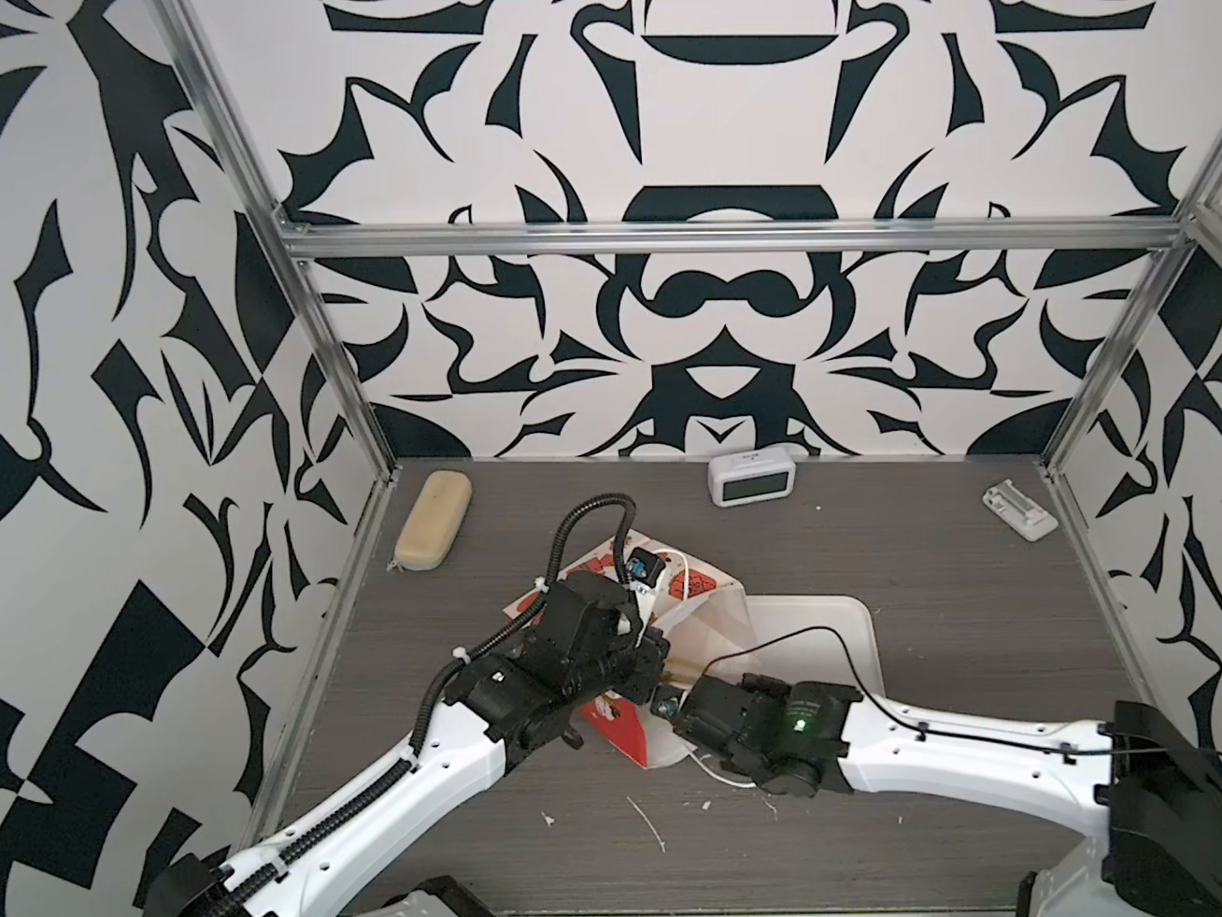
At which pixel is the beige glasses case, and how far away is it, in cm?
(430, 527), 110.3 cm
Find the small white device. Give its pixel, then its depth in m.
(1010, 502), 1.162 m
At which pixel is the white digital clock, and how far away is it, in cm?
(745, 478), 113.0 cm
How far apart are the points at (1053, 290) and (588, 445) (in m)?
0.764
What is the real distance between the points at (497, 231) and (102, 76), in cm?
41.4
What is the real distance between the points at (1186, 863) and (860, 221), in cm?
81.6
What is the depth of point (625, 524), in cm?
63.4
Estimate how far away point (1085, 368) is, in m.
1.141
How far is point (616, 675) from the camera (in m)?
0.670
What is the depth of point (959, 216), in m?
0.951
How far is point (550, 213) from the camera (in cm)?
93.7
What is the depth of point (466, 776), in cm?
51.1
